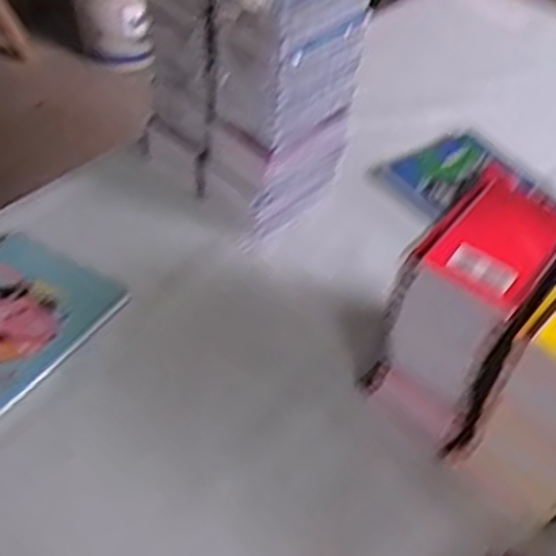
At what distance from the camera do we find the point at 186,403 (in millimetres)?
781

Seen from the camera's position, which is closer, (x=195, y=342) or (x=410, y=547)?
(x=410, y=547)

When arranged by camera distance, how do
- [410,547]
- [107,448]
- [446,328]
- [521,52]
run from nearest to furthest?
[410,547] → [107,448] → [446,328] → [521,52]

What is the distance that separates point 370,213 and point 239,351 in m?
0.264

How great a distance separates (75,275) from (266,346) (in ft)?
0.770

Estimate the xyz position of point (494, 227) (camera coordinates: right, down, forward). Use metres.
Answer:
(0.183, -0.043, 0.691)

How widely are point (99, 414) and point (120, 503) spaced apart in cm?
8.1

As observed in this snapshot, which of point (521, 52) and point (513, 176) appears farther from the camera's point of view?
point (521, 52)

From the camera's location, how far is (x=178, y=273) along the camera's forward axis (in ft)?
2.960

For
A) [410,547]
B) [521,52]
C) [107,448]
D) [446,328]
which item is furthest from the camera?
[521,52]

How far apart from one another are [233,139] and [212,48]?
0.360 feet

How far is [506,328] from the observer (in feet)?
2.019

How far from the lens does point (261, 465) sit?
0.766m

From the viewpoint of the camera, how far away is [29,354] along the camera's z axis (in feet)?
2.626

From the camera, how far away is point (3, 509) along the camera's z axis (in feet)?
2.436

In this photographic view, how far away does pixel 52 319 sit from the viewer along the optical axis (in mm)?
834

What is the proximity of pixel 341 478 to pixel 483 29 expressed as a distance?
755 millimetres

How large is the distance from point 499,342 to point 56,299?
1.471 feet

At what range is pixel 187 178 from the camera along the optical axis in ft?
3.223

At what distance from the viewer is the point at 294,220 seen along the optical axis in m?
0.949

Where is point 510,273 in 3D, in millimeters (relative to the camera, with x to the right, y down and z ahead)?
(180, -4, 634)

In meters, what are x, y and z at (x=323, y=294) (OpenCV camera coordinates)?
(0.046, 0.017, 0.833)

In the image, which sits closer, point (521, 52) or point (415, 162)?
point (415, 162)
